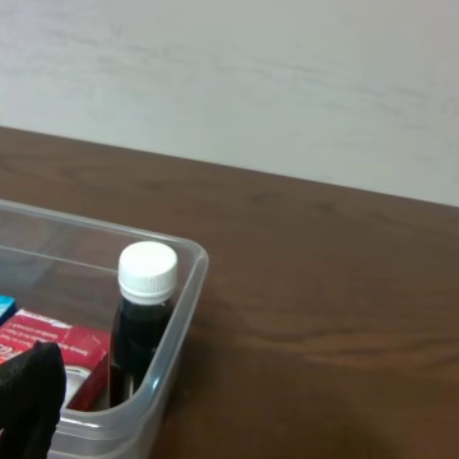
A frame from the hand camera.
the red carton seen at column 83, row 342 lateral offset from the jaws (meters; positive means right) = -0.111
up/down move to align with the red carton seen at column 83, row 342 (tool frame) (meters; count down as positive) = 0.094
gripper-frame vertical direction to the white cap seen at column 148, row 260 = down
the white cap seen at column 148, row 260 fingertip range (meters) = 0.128
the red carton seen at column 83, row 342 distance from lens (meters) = 0.248
